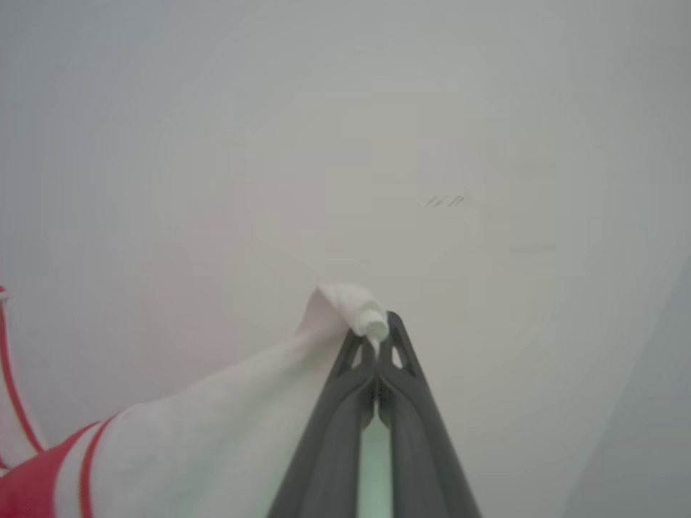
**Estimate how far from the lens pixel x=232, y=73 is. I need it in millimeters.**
392 millimetres

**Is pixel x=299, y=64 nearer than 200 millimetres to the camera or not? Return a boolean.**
False

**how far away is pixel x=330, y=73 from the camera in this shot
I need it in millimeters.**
394 millimetres

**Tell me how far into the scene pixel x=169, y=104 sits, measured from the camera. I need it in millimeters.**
394 millimetres

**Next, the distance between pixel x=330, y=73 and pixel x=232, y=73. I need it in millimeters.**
105 millimetres

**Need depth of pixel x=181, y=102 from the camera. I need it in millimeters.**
393 millimetres

